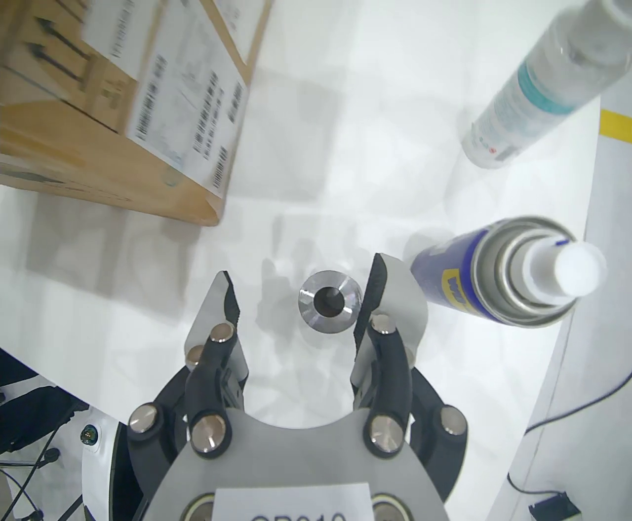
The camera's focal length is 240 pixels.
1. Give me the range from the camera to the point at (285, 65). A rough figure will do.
Approximately 21 centimetres
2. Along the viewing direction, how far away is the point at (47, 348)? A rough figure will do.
Approximately 25 centimetres
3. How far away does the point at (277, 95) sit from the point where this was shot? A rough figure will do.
Approximately 21 centimetres
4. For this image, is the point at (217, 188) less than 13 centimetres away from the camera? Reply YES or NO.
NO
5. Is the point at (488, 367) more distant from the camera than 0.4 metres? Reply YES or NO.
NO
